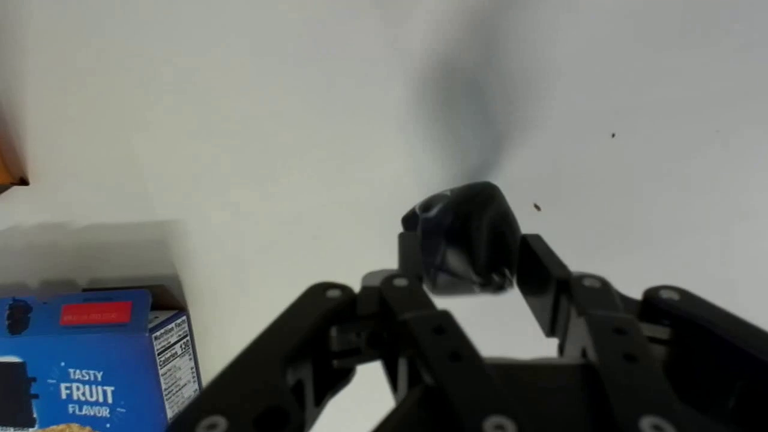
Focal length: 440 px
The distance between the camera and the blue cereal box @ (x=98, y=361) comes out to 280 mm.
